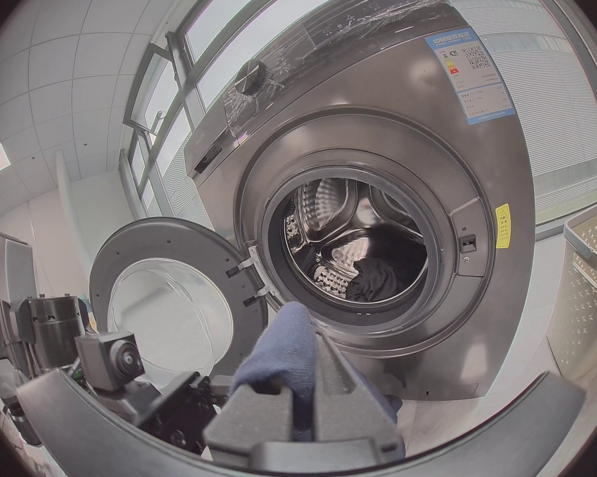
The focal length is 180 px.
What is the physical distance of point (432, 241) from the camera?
7.56 inches

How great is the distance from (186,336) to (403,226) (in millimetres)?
605

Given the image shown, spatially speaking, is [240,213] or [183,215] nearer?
[240,213]

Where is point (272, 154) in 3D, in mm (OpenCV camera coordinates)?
(-41, -134, 265)

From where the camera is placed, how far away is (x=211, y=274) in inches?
13.55

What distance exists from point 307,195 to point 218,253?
36.6 centimetres

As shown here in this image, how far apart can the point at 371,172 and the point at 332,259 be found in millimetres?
472

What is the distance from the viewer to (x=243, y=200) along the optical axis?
342 mm

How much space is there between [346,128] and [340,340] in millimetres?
408

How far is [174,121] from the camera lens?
5.053 ft

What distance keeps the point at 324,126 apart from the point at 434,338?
1.243 feet

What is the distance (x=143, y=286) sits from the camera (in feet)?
0.94

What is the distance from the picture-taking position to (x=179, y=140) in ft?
5.19

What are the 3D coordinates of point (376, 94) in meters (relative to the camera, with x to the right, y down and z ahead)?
(0.088, -0.161, 0.155)

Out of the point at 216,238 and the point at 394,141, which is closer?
the point at 394,141

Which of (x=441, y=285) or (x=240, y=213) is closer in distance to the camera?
(x=441, y=285)

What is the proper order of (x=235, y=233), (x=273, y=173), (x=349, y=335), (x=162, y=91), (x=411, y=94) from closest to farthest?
(x=411, y=94)
(x=273, y=173)
(x=349, y=335)
(x=235, y=233)
(x=162, y=91)

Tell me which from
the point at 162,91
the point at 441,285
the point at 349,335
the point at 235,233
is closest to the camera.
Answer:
the point at 441,285

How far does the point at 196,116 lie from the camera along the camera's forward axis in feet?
3.94

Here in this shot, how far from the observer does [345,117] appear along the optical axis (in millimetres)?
188

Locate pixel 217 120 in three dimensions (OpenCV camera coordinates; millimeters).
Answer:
(-153, -222, 276)

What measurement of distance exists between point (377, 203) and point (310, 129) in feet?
1.10

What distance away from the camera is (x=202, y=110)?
1239 millimetres
